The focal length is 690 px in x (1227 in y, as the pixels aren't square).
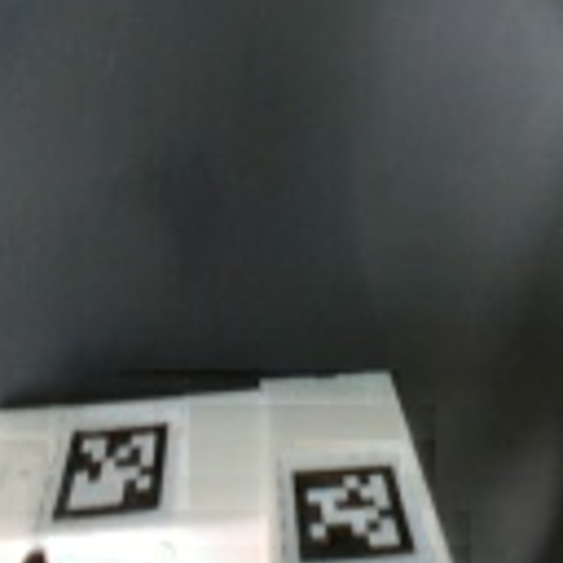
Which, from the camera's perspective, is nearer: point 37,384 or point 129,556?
point 129,556

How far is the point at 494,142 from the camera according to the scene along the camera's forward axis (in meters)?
0.154

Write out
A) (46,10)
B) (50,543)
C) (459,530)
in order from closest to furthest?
(50,543)
(46,10)
(459,530)

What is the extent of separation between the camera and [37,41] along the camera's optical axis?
0.145 metres

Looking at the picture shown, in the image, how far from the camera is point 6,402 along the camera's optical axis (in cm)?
15.7

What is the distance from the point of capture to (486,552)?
0.171 metres

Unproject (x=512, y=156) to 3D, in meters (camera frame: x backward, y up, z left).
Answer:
(-0.155, 0.016, -0.052)

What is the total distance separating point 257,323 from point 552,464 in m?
0.075

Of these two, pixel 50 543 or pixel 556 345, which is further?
pixel 556 345

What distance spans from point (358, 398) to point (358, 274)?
0.016 meters

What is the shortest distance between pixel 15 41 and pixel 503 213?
10.8cm

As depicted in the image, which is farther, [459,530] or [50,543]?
[459,530]

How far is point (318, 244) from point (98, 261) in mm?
48

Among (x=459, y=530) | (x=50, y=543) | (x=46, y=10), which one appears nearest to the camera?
(x=50, y=543)

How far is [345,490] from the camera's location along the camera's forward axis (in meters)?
0.117

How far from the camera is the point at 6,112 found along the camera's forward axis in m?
0.147

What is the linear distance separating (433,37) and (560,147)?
33 mm

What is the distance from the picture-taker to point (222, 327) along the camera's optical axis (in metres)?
0.157

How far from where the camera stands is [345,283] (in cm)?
15.7

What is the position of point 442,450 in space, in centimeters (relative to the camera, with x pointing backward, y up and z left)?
(-16.6, -2.3, -3.8)

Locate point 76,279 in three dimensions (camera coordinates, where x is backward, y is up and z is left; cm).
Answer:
(-15.3, 0.0, 4.5)

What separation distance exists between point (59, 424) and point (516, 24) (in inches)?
4.35

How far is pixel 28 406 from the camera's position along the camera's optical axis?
0.157m
